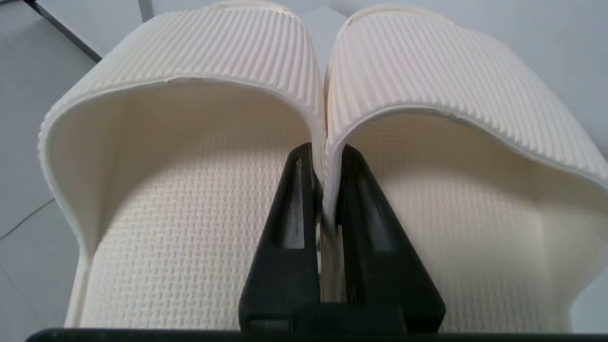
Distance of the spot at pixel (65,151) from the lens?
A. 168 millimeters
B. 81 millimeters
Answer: A. 168 millimeters
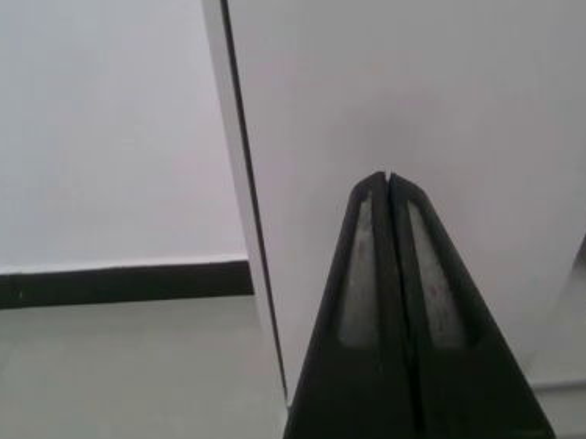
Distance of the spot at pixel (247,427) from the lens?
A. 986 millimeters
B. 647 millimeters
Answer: B. 647 millimeters
